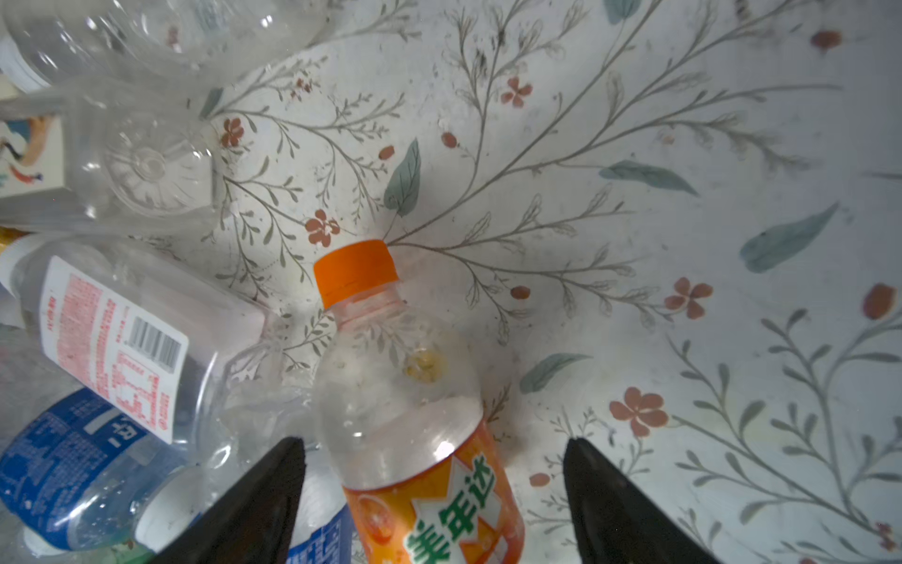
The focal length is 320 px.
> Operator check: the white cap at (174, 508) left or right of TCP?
Left.
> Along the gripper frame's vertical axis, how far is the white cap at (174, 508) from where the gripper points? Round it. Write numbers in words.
Seven centimetres down.
